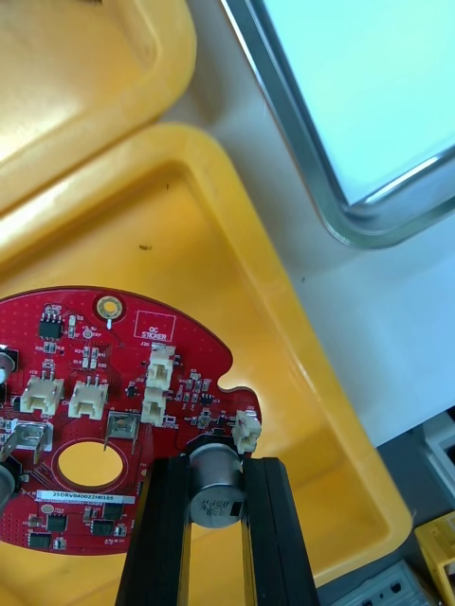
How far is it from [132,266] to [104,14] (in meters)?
0.133

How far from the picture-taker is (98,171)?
0.496 feet

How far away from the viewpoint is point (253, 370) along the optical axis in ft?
0.879

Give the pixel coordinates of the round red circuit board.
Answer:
[96,417]

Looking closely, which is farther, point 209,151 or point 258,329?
point 258,329

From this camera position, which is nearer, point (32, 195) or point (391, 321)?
point (32, 195)

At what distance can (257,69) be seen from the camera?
0.597 ft

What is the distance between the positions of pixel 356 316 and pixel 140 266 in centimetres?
15.5

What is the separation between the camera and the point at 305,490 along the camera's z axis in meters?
0.307

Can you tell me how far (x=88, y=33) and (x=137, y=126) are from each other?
8.6 cm

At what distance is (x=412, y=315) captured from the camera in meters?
0.272

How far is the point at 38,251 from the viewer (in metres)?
0.222

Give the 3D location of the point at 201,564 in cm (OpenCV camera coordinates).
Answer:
(-1.4, 22.5, 30.5)

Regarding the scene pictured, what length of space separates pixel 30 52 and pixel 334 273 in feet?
0.709

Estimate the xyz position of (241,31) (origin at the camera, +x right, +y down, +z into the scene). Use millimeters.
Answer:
(11, -125, 176)

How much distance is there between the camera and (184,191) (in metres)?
0.220

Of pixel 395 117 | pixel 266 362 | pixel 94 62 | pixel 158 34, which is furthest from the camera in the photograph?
pixel 266 362

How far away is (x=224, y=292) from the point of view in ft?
0.803
